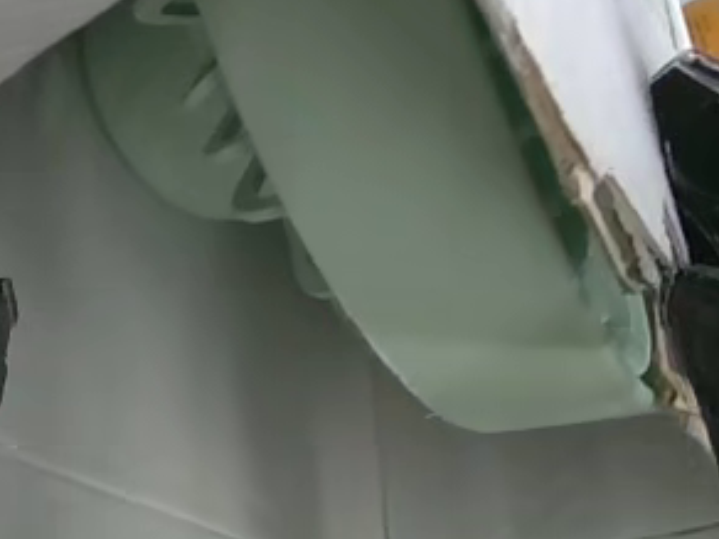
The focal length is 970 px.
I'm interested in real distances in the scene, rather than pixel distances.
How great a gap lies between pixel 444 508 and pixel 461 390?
88 millimetres

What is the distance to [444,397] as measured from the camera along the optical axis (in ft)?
0.39

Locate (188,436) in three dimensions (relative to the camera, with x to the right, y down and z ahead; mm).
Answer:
(-28, 27, 158)

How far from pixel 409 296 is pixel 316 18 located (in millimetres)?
34

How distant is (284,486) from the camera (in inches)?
7.18

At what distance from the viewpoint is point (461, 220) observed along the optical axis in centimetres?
9.9

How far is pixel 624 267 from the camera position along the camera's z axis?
8.8 centimetres

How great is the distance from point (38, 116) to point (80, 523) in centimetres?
6.0

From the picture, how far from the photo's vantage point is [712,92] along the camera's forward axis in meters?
0.14

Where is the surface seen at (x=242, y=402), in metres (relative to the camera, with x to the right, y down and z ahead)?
(-0.021, 0.024, 0.177)

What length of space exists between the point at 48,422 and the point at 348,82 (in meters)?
0.07

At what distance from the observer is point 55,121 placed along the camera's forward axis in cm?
14.7

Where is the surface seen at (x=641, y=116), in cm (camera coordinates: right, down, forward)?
(3.4, -1.9, 12.0)

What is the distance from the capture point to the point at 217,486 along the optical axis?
0.16m

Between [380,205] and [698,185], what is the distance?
6.7 centimetres

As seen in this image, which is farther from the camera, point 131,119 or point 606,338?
point 131,119

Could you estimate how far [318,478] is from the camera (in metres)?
0.19

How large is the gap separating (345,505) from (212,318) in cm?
5.2

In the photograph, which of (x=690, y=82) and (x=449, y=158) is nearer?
(x=449, y=158)

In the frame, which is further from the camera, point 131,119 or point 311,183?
point 131,119

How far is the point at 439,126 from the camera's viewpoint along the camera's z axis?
0.09m
